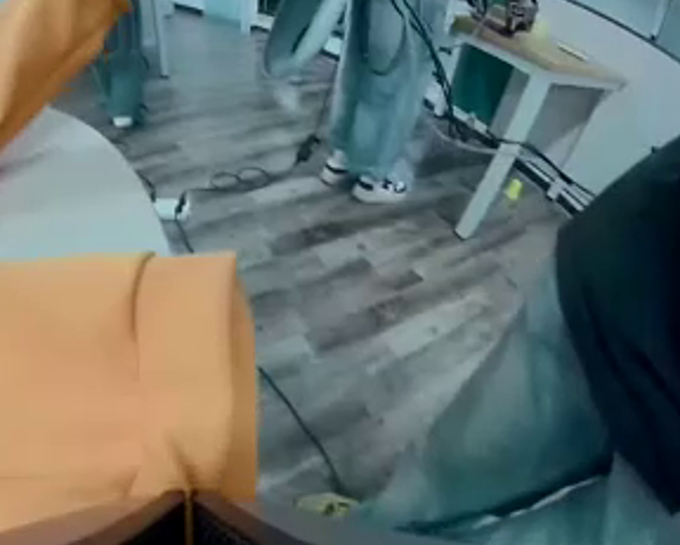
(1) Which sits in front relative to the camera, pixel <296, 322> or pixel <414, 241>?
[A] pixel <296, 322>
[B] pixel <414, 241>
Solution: A
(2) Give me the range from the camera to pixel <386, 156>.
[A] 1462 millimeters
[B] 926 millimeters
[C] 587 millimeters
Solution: A
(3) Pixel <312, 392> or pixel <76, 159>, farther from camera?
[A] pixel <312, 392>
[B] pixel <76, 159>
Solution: A
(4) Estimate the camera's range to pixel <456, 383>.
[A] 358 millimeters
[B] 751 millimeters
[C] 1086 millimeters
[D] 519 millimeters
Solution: C
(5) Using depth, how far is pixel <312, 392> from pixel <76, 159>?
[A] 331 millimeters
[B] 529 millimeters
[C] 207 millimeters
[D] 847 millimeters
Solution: D
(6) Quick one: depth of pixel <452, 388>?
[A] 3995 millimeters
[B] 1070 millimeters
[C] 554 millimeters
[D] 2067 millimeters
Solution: B
